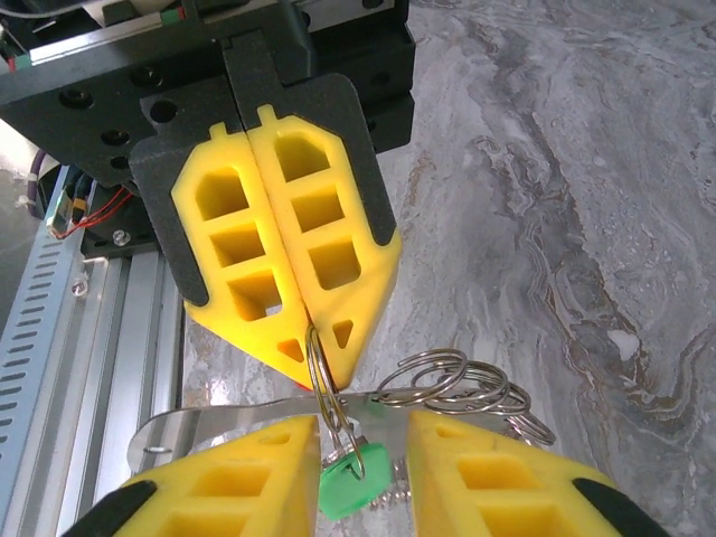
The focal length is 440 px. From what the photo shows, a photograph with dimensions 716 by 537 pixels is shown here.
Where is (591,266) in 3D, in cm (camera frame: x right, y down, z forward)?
(17.1, -0.2, 32.1)

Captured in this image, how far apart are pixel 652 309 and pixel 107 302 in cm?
39.6

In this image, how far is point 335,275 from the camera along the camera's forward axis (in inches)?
4.31

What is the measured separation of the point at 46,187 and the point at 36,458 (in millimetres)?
268

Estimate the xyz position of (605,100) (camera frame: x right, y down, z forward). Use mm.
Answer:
(248, -170, 435)

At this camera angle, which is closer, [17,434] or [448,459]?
[448,459]

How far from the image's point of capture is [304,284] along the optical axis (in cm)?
9.8

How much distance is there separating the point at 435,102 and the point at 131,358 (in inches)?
14.41

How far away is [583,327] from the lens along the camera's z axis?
0.293 metres

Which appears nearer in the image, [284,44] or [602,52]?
[284,44]

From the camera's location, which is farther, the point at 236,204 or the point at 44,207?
the point at 44,207

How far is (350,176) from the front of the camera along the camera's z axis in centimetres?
9.8

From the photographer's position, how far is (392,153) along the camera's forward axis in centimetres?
40.9

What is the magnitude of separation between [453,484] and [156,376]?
0.922 ft

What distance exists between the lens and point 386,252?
0.099 metres

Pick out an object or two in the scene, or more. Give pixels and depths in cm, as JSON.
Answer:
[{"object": "green plastic tag", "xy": [347, 483], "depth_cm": 11.2}]

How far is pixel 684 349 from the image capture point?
0.918ft

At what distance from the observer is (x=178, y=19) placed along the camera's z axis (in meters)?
0.102
